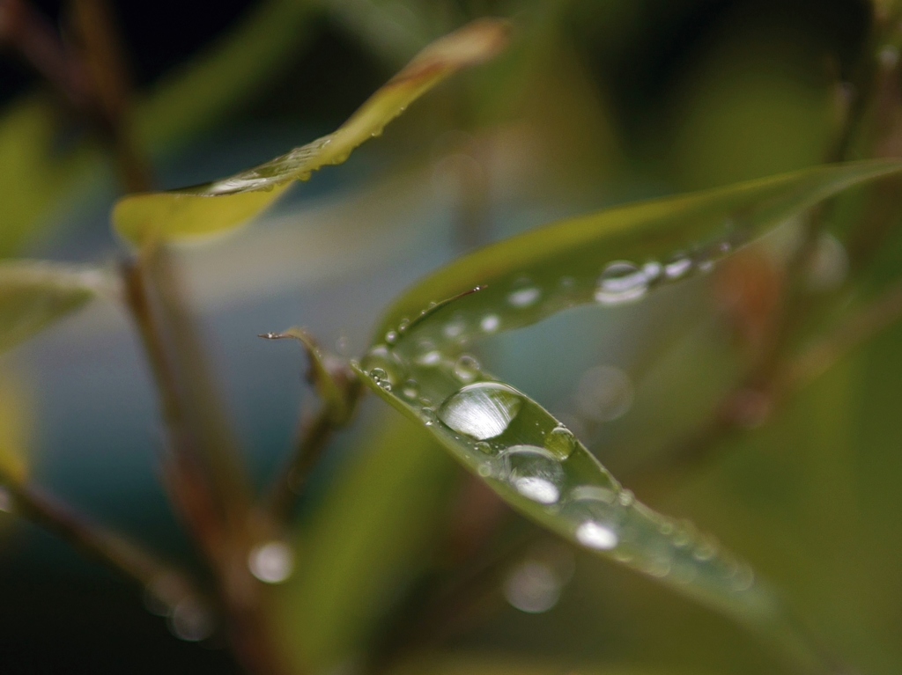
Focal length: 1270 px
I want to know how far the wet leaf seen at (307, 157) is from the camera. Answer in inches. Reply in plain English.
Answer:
Measured from the camera, the wet leaf seen at (307, 157) is 2.3 in away.
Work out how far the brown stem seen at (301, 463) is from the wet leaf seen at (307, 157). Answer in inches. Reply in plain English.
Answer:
The distance of the brown stem seen at (301, 463) from the wet leaf seen at (307, 157) is about 0.7 in.
